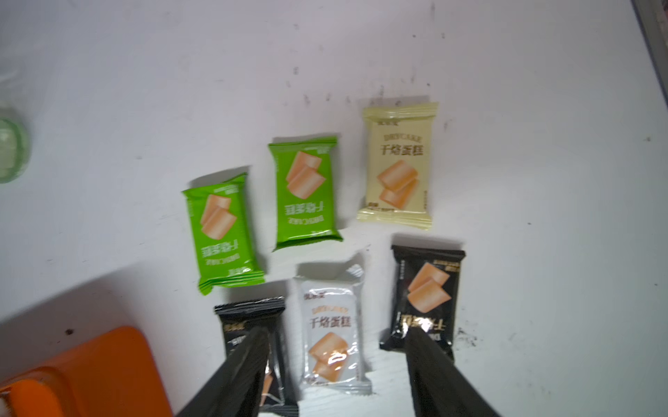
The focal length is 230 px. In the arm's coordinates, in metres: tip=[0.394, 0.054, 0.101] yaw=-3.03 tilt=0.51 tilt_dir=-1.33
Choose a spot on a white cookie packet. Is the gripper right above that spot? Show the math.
White cookie packet: pixel (330, 299)
Going straight down, the gripper lands at: (342, 284)
Offset right in the picture ≈ -0.009 m
Offset up in the picture ≈ -0.010 m
Picture right, in the arm's axes = (cos(yaw), sin(yaw)) = (cos(-3.03), sin(-3.03)) = (-0.994, -0.111)
Picture up, in the arm's axes = (-sin(yaw), cos(yaw)) = (0.111, -0.994)
Move = offset right × picture right + offset up × picture up = -0.009 × (-0.994, -0.111) + (-0.010) × (0.111, -0.994) = (0.008, 0.011) m
New position = tip + move = (0.394, 0.054) + (0.008, 0.011) = (0.402, 0.065) m
Length of the move = √(0.008² + 0.011²) = 0.014 m
Lined up (within 0.02 m)? 0.014 < 0.02, so yes
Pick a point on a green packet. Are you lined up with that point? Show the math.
Green packet: pixel (216, 206)
Going straight down, the gripper lands at: (342, 284)
Offset right in the picture ≈ -0.098 m
Offset up in the picture ≈ 0.053 m
Picture right, in the arm's axes = (cos(yaw), sin(yaw)) = (cos(-3.03), sin(-3.03)) = (-0.994, -0.111)
Picture up, in the arm's axes = (-sin(yaw), cos(yaw)) = (0.111, -0.994)
Move = offset right × picture right + offset up × picture up = -0.098 × (-0.994, -0.111) + 0.053 × (0.111, -0.994) = (0.103, -0.042) m
New position = tip + move = (0.394, 0.054) + (0.103, -0.042) = (0.497, 0.012) m
Length of the move = √(0.103² + (-0.042)²) = 0.111 m
Lined up (within 0.02 m)? 0.111 ≥ 0.02, so no
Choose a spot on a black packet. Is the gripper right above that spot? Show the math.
Black packet: pixel (435, 320)
Going straight down, the gripper lands at: (342, 284)
Offset right in the picture ≈ 0.066 m
Offset up in the picture ≈ -0.022 m
Picture right, in the arm's axes = (cos(yaw), sin(yaw)) = (cos(-3.03), sin(-3.03)) = (-0.994, -0.111)
Picture up, in the arm's axes = (-sin(yaw), cos(yaw)) = (0.111, -0.994)
Move = offset right × picture right + offset up × picture up = 0.066 × (-0.994, -0.111) + (-0.022) × (0.111, -0.994) = (-0.068, 0.015) m
New position = tip + move = (0.394, 0.054) + (-0.068, 0.015) = (0.326, 0.069) m
Length of the move = √((-0.068)² + 0.015²) = 0.070 m
Lined up (within 0.02 m)? 0.070 ≥ 0.02, so no
